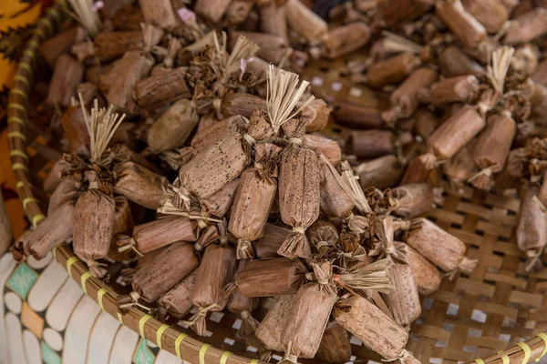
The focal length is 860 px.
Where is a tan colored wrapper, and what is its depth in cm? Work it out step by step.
Position in the image: (211, 284)
Endpoints: (196, 332), (224, 246)
Size in pixels = √((224 − 196)² + (332 − 246)²) = 90 px
Actual size ≈ 5.7 cm
Depth = focal length × actual size ÷ size in pixels = 860 × 5.7 ÷ 90 = 54.5 cm
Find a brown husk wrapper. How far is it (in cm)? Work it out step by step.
Position in the image: (298, 197)
Endpoints: (296, 256), (300, 146)
Size in pixels = √((300 − 296)² + (256 − 146)²) = 110 px
Actual size ≈ 6.6 cm
Depth = focal length × actual size ÷ size in pixels = 860 × 6.6 ÷ 110 = 51.6 cm
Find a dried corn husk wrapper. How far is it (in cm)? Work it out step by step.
Position in the image: (254, 199)
Endpoints: (238, 258), (269, 143)
Size in pixels = √((269 − 238)² + (258 − 143)²) = 119 px
Actual size ≈ 7.2 cm
Depth = focal length × actual size ÷ size in pixels = 860 × 7.2 ÷ 119 = 52.0 cm
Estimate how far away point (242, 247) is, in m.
0.533
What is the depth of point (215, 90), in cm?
58.6
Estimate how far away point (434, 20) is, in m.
0.714
